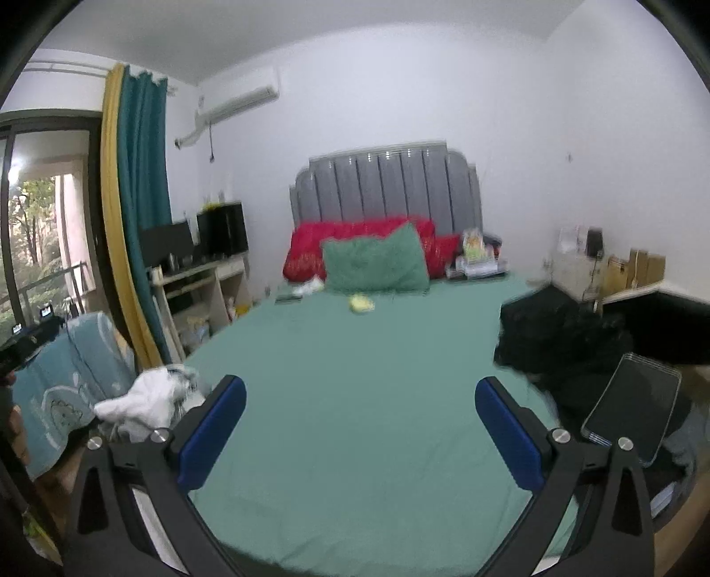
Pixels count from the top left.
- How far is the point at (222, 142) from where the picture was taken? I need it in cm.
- around 198.3 cm
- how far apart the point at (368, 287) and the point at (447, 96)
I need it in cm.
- around 155.4 cm
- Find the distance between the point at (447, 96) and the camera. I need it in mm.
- around 1521 mm
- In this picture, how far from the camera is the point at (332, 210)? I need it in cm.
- around 196.7 cm
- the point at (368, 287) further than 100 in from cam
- no
